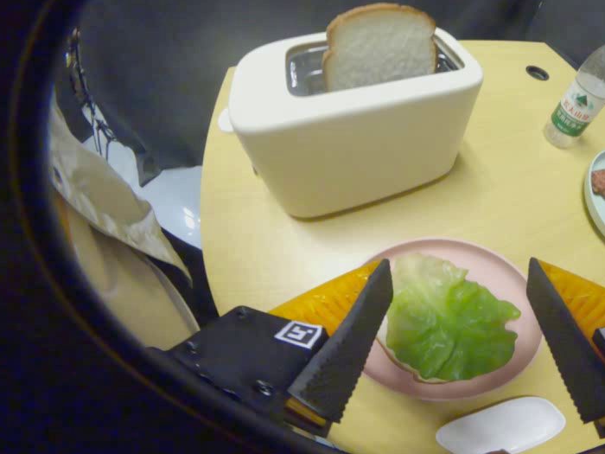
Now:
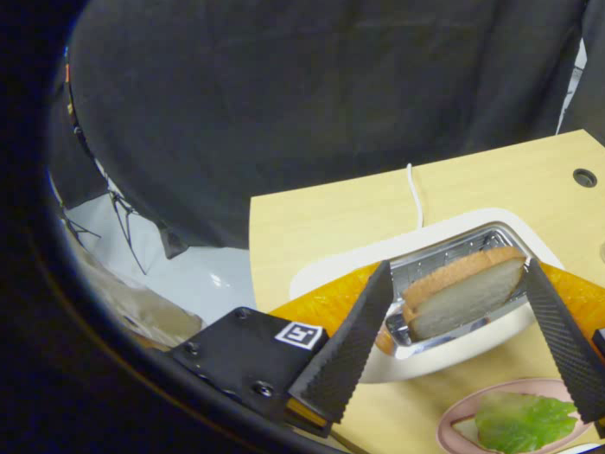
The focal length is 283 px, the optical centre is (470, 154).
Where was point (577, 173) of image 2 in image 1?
[530, 69]
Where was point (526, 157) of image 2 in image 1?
[484, 54]
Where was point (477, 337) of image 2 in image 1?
[387, 94]
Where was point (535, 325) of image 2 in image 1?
[470, 178]
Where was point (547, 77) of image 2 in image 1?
out of view
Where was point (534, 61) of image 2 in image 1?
out of view
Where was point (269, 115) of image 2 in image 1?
[260, 17]
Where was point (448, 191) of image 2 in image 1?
hidden
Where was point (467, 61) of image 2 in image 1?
out of view
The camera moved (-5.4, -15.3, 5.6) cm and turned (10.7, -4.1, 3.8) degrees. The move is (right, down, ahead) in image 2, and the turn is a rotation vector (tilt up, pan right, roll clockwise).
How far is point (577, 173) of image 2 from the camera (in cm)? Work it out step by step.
Match in image 1: (530, 69)
Lens distortion: too large to triangulate
Depth: about 55.8 cm
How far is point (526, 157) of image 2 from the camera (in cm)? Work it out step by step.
Match in image 1: (484, 54)
Lens distortion: too large to triangulate
Depth: about 57.5 cm
